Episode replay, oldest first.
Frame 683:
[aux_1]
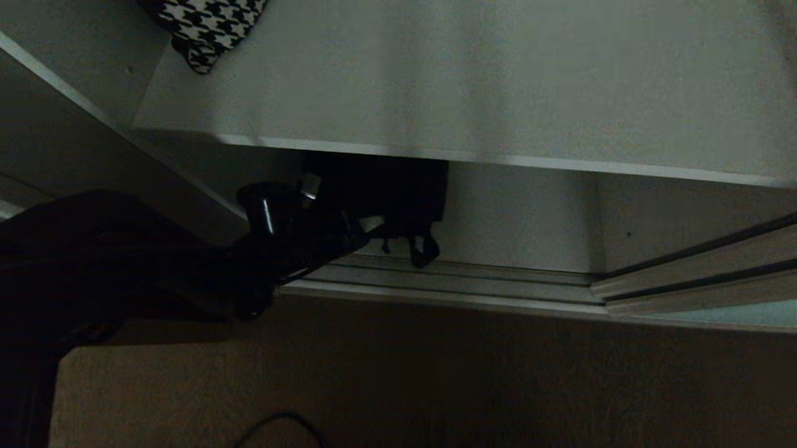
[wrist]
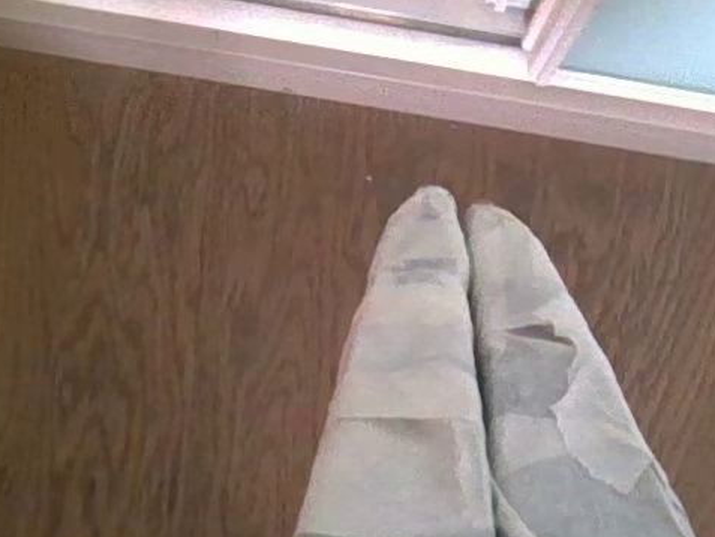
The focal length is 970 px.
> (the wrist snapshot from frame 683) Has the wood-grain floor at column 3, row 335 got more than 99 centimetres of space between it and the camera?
No
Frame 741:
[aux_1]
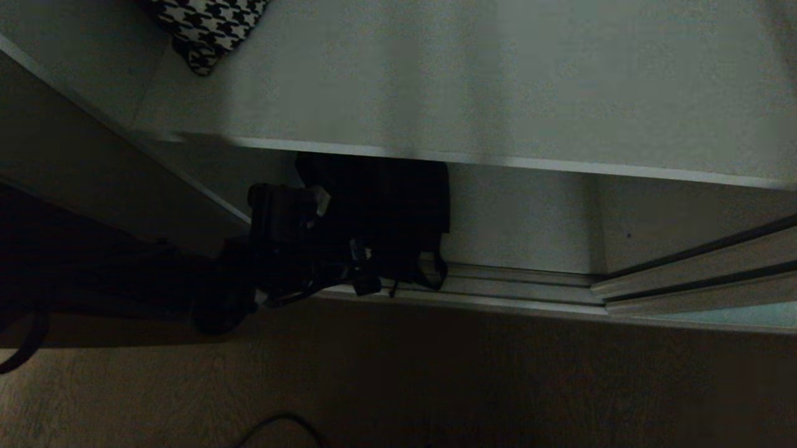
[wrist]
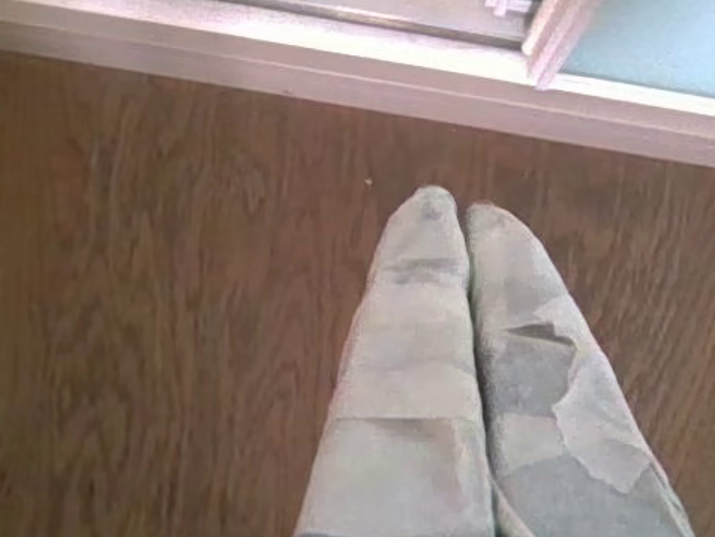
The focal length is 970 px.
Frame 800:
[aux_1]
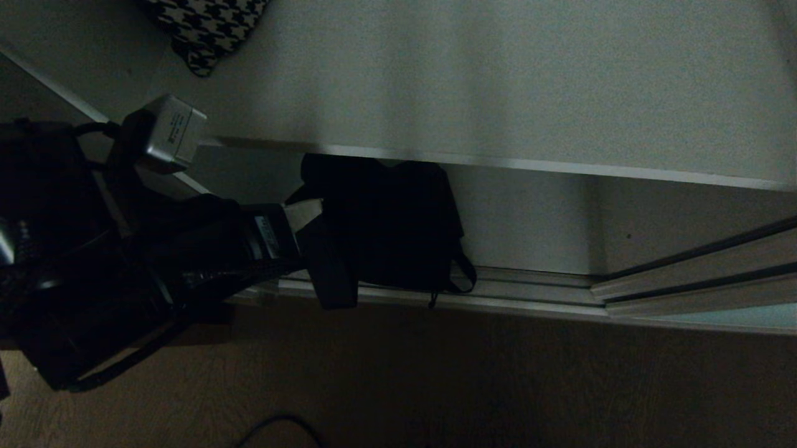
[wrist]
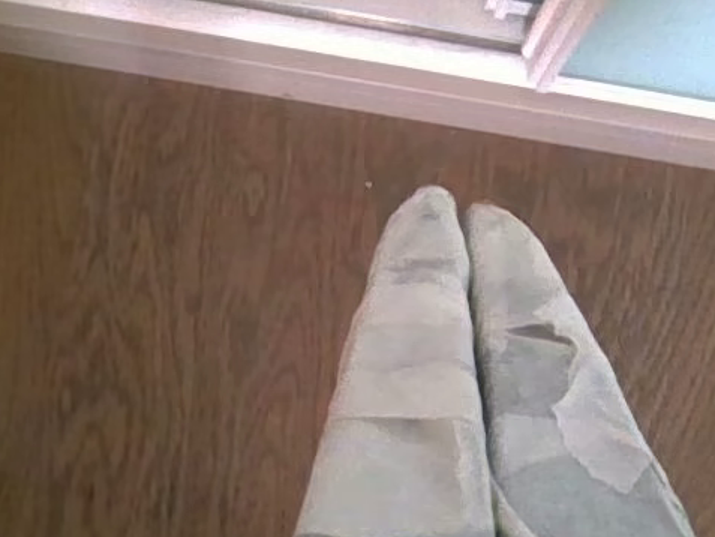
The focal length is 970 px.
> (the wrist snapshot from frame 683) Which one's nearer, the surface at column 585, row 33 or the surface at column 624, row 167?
The surface at column 585, row 33
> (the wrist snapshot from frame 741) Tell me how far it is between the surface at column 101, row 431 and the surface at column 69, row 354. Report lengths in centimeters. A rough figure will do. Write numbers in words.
Five centimetres
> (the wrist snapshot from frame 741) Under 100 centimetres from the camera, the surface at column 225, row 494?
Yes
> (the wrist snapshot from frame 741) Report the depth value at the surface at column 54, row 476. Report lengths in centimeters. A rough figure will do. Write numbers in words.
Fifty-five centimetres
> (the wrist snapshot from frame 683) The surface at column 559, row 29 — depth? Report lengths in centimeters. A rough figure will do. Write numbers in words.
Forty-six centimetres
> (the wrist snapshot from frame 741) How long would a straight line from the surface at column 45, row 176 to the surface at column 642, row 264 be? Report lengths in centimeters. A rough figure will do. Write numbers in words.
Thirty-six centimetres
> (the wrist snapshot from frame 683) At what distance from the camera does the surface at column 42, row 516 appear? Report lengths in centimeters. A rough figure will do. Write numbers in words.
Fifty-four centimetres
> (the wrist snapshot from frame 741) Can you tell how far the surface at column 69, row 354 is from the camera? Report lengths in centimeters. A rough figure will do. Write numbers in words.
Fifty-six centimetres
